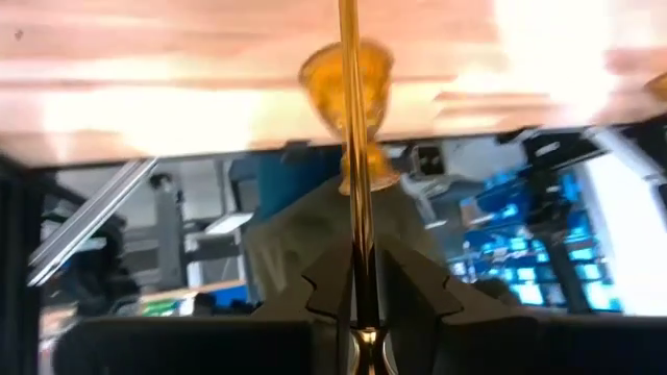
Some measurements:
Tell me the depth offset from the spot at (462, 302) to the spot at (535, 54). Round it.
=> 23cm
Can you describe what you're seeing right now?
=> My dark gripper is holding a thin, shiny gold rod in front of a gold cup-shaped object at the edge of a wooden surface, with a cluttered, blurry room behind.
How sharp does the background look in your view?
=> Blurry and out of focus
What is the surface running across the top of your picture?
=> It is a light wooden surface with glare on it.
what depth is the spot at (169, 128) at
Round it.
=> 31cm
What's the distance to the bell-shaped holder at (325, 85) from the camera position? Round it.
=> 24cm
